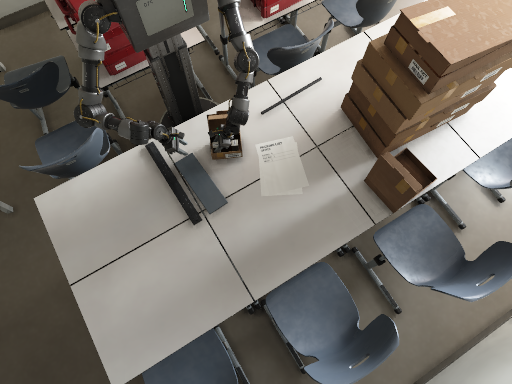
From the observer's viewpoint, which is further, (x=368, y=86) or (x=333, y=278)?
(x=333, y=278)

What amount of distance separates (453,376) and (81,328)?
2173mm

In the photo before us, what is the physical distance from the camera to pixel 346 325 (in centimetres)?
185.3

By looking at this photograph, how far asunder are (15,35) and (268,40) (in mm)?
2217

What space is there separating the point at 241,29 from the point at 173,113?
3.139 feet

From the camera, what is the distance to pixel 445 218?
2502 millimetres

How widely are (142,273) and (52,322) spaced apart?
1.03 metres

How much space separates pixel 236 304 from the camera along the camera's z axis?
64.44 inches

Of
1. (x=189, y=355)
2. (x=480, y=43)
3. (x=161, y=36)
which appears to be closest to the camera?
(x=480, y=43)

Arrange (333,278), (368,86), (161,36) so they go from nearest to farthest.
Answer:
(161,36)
(368,86)
(333,278)

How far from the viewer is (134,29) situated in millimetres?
1415

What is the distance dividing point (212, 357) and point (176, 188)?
0.87 metres

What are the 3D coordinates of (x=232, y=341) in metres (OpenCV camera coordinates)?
(-0.145, 0.922, 2.220)

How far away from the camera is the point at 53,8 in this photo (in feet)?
7.41

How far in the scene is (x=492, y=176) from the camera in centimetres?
216.5

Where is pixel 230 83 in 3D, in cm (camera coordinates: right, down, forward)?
(-20.5, -87.2, 289.5)

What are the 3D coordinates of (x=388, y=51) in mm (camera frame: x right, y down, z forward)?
(561, -594, 1523)

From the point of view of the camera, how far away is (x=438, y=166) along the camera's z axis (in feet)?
6.18

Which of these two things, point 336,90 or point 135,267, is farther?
point 336,90

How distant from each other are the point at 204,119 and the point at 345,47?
96.0 cm

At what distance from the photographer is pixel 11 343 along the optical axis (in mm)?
2212

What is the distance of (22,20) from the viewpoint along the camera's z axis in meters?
3.11

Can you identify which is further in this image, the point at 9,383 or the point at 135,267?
the point at 9,383
